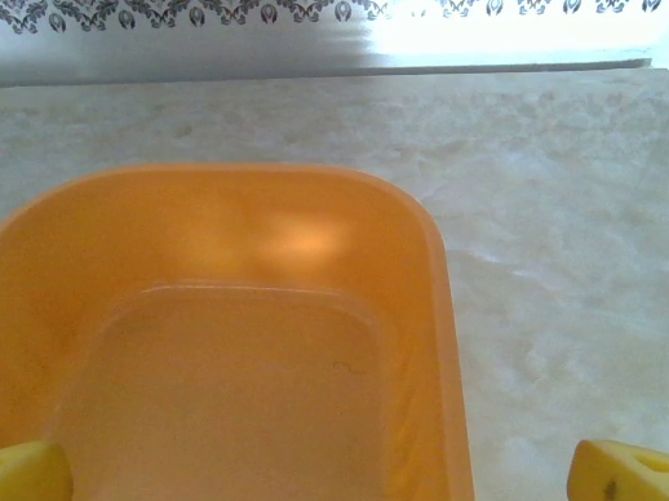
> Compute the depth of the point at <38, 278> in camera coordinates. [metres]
about 0.195 metres
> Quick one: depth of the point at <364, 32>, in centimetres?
about 42.5 centimetres
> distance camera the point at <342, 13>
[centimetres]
about 41.6 centimetres
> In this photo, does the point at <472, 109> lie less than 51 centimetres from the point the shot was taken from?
yes
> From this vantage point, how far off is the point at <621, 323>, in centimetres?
about 22.6 centimetres
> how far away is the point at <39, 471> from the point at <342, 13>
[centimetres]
about 40.9 centimetres
